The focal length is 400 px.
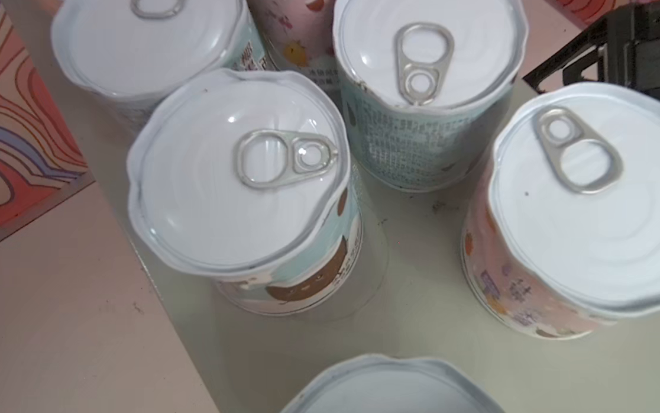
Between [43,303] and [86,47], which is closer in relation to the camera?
[86,47]

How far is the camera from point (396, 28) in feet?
0.51

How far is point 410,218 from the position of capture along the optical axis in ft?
0.62

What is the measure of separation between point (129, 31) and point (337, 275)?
0.402ft

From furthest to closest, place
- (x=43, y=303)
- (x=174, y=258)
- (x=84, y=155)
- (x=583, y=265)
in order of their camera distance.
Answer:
(x=43, y=303) > (x=84, y=155) > (x=174, y=258) > (x=583, y=265)

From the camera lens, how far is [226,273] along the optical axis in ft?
0.42

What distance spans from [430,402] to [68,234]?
0.66 m

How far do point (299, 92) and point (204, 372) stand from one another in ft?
0.38

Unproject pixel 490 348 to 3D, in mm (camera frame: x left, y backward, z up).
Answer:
(-69, -160, -57)

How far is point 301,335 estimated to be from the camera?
0.17 metres

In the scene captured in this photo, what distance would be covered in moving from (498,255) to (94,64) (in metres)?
0.16

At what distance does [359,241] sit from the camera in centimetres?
18.3

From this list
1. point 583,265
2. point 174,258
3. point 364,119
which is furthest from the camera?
point 364,119

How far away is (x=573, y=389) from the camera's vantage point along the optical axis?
5.81 inches

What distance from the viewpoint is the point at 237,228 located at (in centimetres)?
13.3

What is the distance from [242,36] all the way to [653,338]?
0.21 m

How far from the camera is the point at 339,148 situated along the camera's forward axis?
139 millimetres

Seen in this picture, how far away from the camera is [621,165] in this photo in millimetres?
117

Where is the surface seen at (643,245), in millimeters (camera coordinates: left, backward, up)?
(-96, -109, -11)

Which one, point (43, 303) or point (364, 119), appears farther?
point (43, 303)

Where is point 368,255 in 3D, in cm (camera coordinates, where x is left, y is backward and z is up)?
(-1.9, -18.5, -2.2)

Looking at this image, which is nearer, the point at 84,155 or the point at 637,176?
the point at 637,176

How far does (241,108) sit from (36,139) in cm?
59.8
